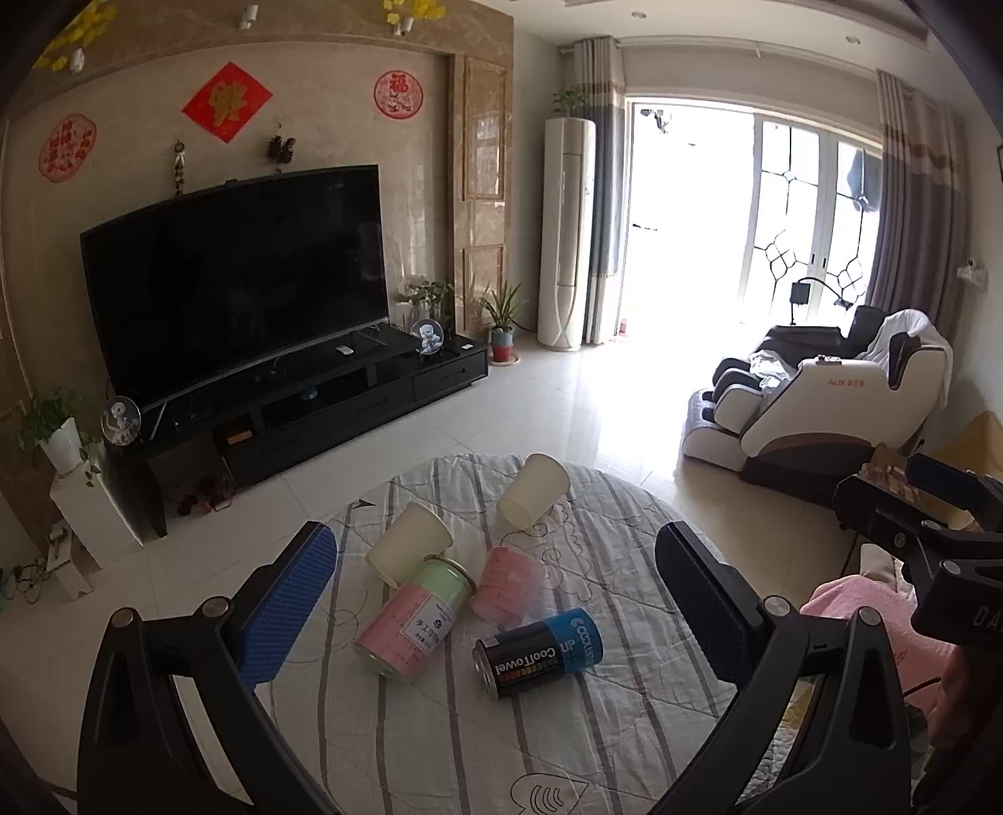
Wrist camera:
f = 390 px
closer: the white paper cup at (533,489) or the pink-green can at (414,619): the pink-green can
breadth of the white paper cup at (533,489): 63 mm
farthest of the TV at (239,283) and the pink cup at (506,583): the TV
max dimension of the white paper cup at (533,489): 103 mm
nearest to cam (the striped cloth at (565,740)|the massage chair at (822,408)): the striped cloth
